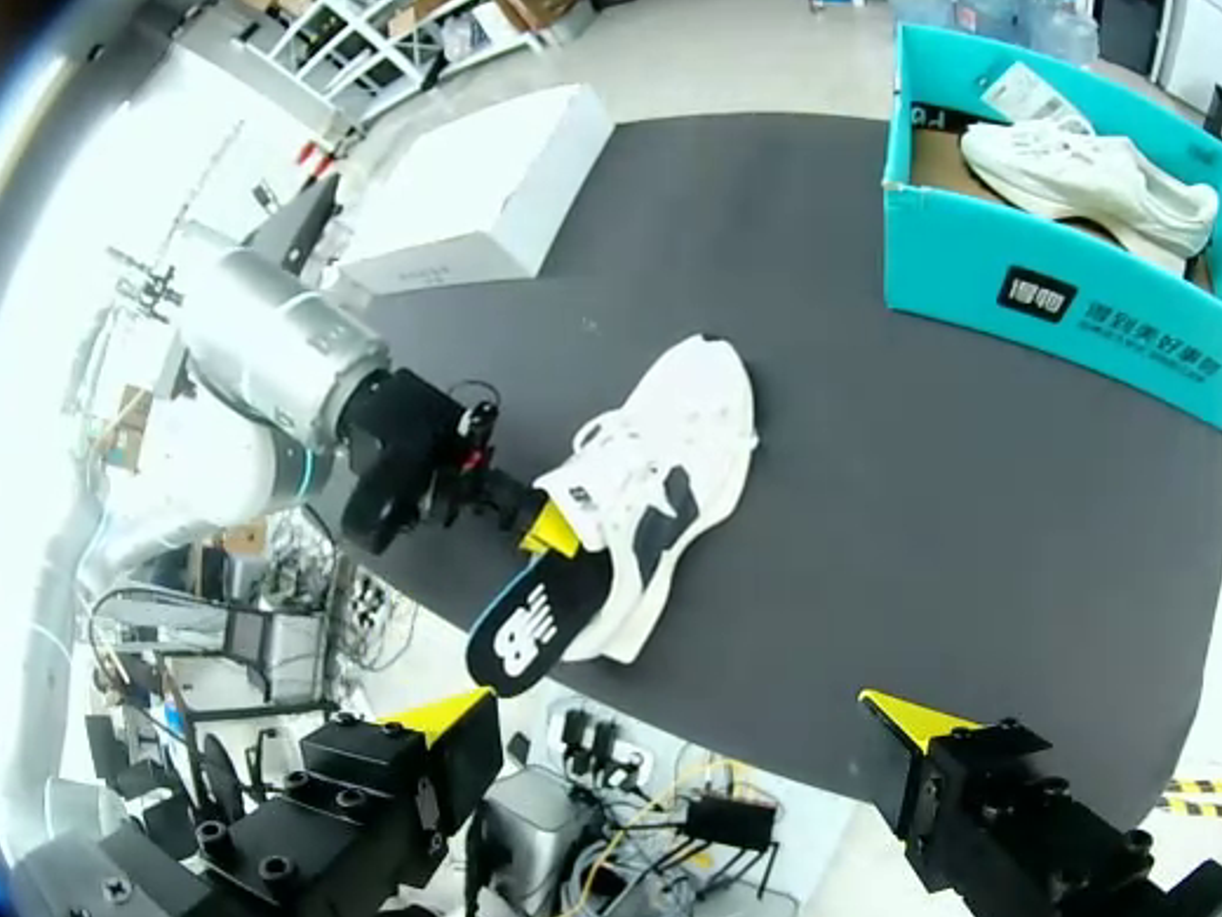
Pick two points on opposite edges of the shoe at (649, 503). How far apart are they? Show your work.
Real size ≈ 11.4 cm
Opposite edges: (572, 452), (697, 535)
Apparent size = sqrt((697 - 572)^2 + (535 - 452)^2) = 150 px
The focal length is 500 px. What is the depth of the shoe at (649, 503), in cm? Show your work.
Distance from the camera = focal length * real size / apparent size = 500 * 11.4 / 150 = 38.0 cm
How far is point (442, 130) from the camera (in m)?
0.56
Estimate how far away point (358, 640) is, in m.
1.59
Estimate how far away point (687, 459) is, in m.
0.36
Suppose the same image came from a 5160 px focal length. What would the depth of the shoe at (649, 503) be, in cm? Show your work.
Distance from the camera = focal length * real size / apparent size = 5160 * 11.4 / 150 = 392.2 cm
